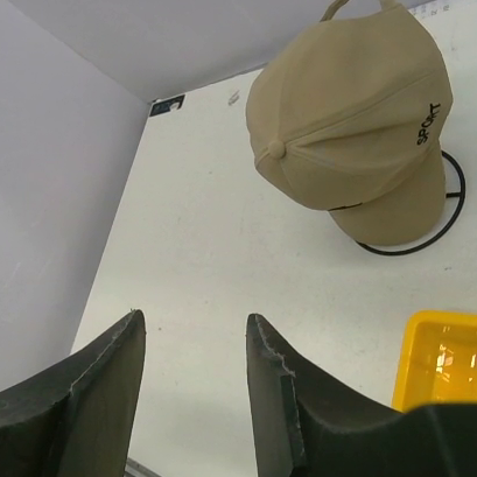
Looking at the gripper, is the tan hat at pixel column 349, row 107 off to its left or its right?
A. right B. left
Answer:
A
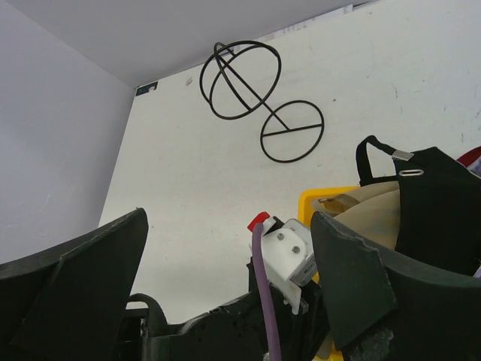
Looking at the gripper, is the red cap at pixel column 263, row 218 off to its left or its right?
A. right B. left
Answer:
A
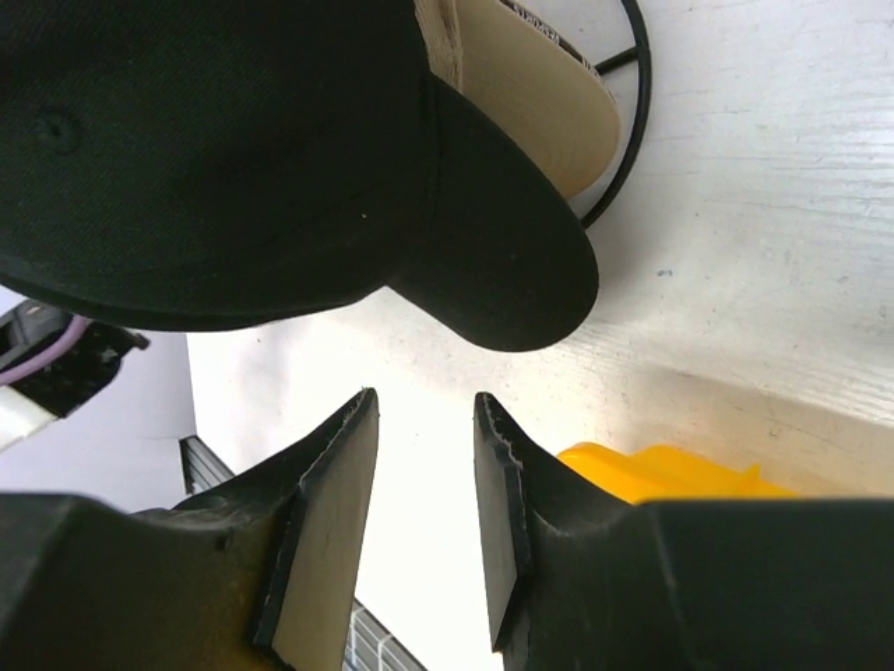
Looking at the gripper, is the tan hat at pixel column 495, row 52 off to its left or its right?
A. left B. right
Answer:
B
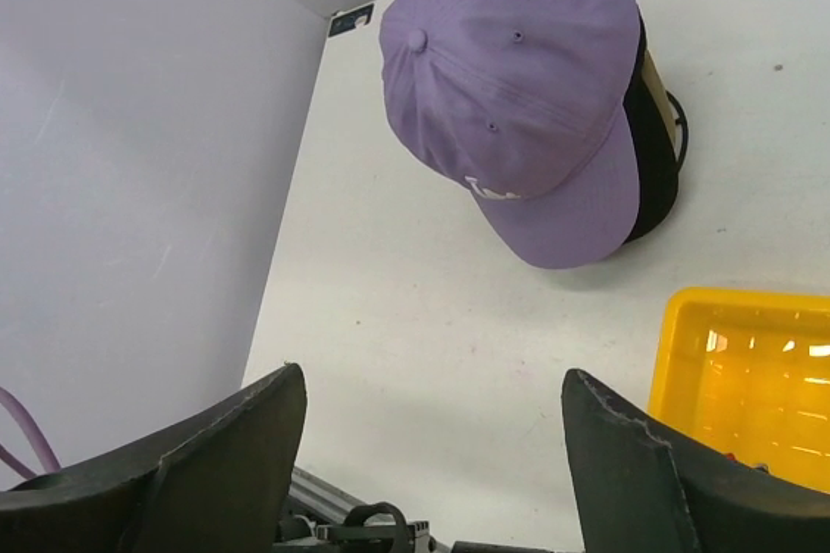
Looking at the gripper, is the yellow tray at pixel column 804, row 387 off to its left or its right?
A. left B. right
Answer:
B
